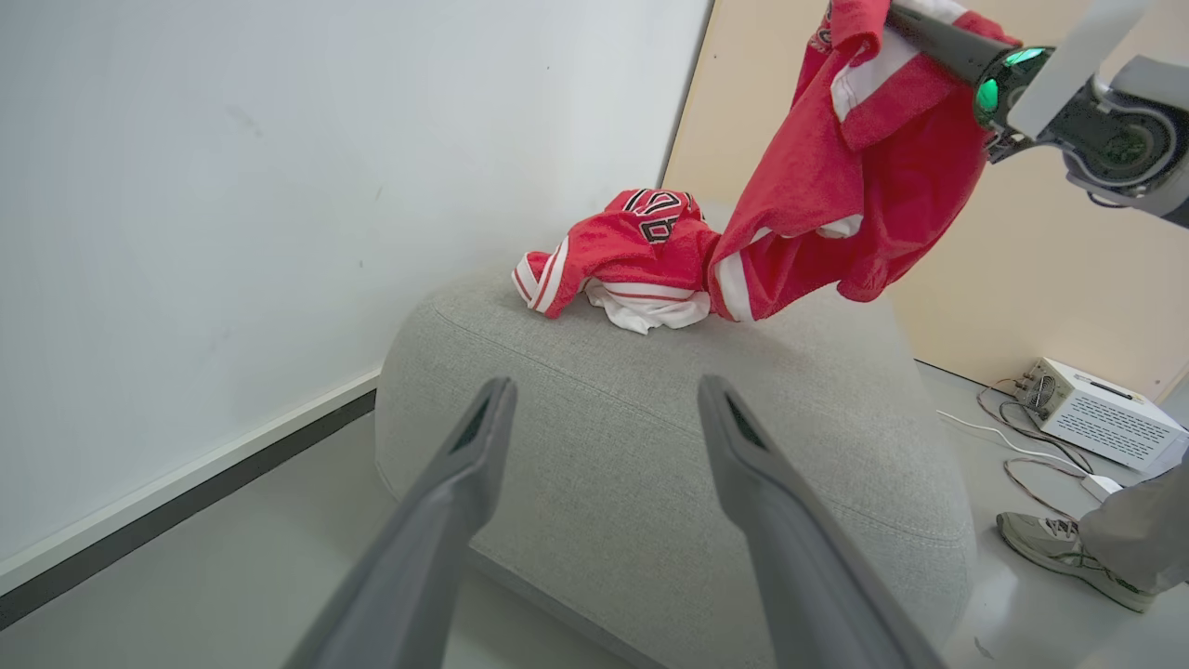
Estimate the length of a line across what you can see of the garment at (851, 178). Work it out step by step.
Actual size ≈ 13.7 cm
Edges: (771, 142), (950, 224)
Size in the image = √((950 − 771)² + (224 − 142)²) = 197 px
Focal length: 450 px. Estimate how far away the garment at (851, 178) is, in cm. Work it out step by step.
Depth = focal length × actual size ÷ size in the image = 450 × 13.7 ÷ 197 = 31.3 cm
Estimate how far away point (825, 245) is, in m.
0.35
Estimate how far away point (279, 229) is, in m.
0.48
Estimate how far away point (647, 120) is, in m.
1.32
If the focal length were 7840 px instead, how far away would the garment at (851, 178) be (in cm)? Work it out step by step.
Depth = focal length × actual size ÷ size in the image = 7840 × 13.7 ÷ 197 = 545.2 cm
